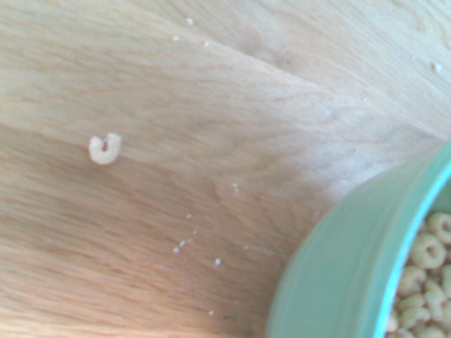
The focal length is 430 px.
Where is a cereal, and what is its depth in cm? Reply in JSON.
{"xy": [428, 252], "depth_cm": 15.0}
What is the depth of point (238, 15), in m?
0.153
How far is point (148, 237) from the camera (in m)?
0.128
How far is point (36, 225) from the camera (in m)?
0.113
